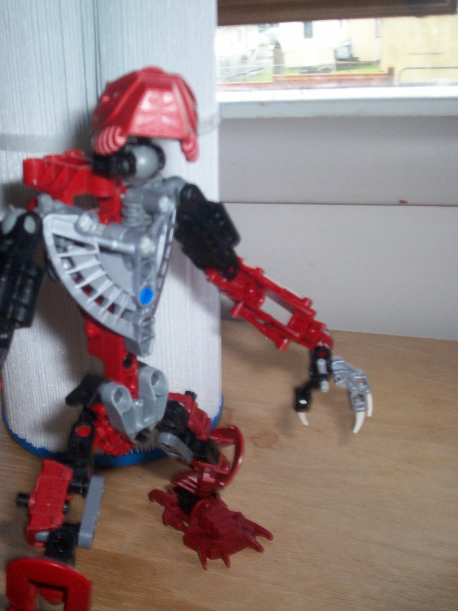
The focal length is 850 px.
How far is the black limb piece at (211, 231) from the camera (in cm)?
38.0
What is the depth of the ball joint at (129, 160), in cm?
34.2
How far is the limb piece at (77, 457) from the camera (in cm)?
34.5
